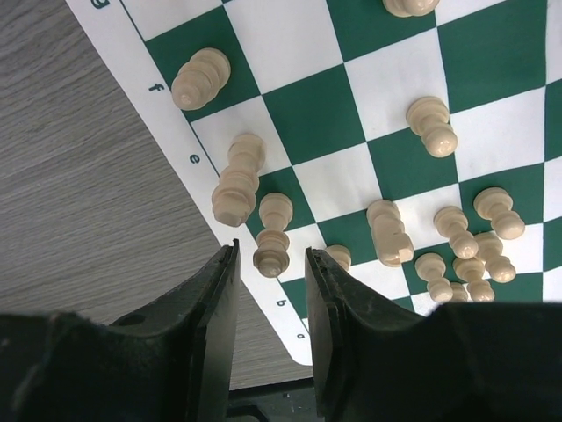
- How far from the camera would you say the surface at (160,294) is in mm?
= 232
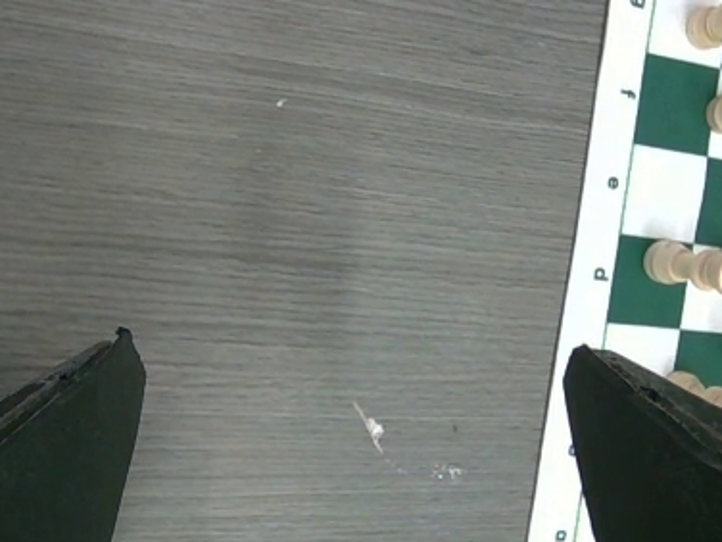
- How far from the camera would you say the surface at (642,423) is in mm?
= 109
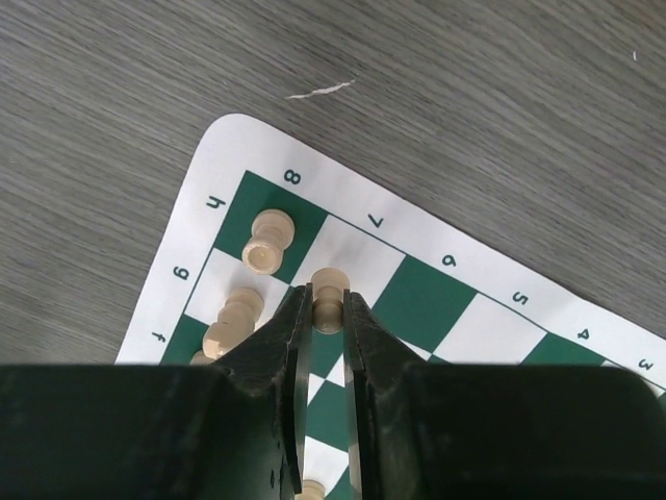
- How far from the camera would you say the surface at (267,371) is in mm?
= 74
